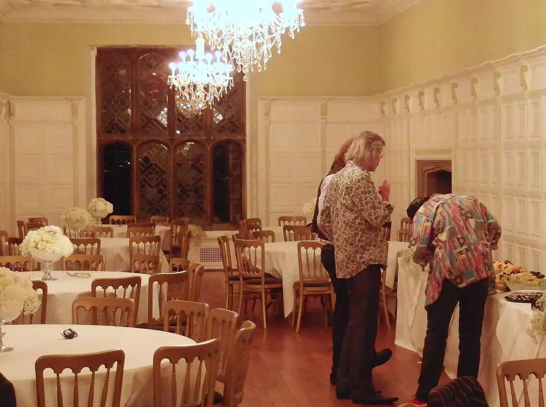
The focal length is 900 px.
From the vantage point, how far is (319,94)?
15331mm

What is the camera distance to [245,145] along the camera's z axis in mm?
15475

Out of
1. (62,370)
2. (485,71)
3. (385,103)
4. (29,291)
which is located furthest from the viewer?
(385,103)

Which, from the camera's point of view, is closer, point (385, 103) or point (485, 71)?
point (485, 71)

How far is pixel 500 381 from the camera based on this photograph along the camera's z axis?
3680 millimetres

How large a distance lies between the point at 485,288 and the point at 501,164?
11.3ft

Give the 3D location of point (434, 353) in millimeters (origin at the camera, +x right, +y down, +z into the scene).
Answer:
(1142, 1063, 6368)

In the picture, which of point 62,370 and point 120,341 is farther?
point 120,341

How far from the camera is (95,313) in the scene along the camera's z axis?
5925 mm

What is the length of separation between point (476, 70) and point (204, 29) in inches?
121

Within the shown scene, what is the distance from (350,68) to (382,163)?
1.85 m

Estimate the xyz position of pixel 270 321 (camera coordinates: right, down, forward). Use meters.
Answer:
(-0.03, 1.34, 10.33)

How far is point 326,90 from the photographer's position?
50.4 feet

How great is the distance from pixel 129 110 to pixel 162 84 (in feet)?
2.33

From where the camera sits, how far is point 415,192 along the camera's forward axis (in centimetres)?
1265

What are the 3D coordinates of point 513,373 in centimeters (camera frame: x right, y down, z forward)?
(100, 71, 374)

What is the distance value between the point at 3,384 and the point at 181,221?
36.3ft

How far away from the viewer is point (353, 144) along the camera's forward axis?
6.60 meters

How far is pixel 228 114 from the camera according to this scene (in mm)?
15568

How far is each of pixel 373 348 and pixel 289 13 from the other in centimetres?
333

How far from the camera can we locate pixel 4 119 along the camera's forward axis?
47.3 feet

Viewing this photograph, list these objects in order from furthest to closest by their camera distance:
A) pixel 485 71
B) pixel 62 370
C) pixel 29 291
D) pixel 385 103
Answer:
pixel 385 103
pixel 485 71
pixel 29 291
pixel 62 370

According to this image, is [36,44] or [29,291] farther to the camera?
[36,44]
